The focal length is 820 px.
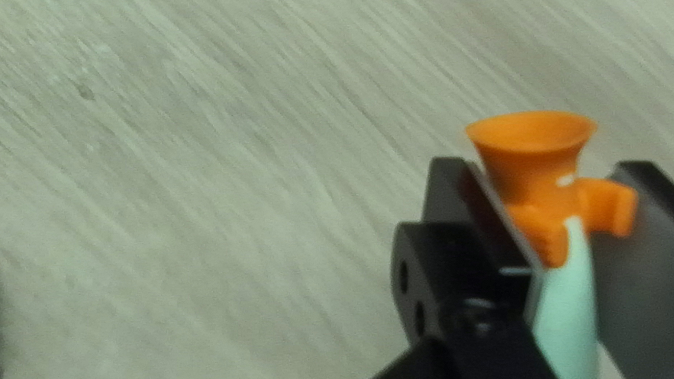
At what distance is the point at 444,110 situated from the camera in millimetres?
264

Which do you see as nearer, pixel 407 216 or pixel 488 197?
pixel 488 197

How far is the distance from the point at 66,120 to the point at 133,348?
0.09 m

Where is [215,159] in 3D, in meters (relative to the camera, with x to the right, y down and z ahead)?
(-0.041, -0.010, 0.274)

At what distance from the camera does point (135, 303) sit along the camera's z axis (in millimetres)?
294

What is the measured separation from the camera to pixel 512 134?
6.24 inches

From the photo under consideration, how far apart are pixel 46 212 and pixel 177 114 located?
6.2cm

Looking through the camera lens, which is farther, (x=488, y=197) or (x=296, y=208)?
(x=296, y=208)

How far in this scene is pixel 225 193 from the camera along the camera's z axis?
10.92 inches

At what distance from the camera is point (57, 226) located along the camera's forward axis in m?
0.28

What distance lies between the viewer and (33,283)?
0.29 metres

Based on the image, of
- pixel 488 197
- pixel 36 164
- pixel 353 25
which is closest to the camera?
pixel 488 197

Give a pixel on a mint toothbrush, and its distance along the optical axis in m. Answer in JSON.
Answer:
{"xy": [567, 316], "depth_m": 0.155}

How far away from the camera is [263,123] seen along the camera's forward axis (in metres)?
0.27

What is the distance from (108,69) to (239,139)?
0.05 metres

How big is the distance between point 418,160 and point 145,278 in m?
0.10

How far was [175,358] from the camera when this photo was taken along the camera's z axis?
301 millimetres

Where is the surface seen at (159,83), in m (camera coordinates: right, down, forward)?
(-0.058, -0.035, 0.266)
